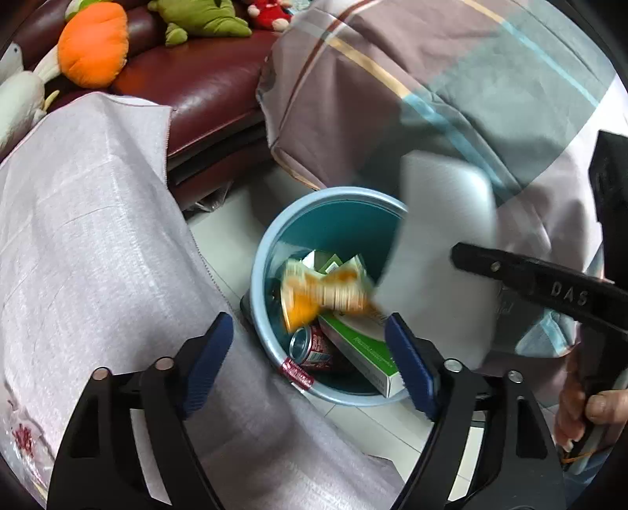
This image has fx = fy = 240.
Point <336, 332> has a depth from the camera of 0.250 m.
The camera is separated from point <154, 155> by 0.307 m.
Relative to the camera, point <195, 75> sits at a depth of 0.367 m.
Comparing how far point <223, 258> and point <444, 141> are from the camera, the nearer is point <444, 141>.
Point <223, 258> and point <435, 84> are 0.648 m apart.
In camera coordinates, point <501, 238> has a depth of 0.191 m.
The distance between the camera and point <435, 84> comes out to 0.187 m.
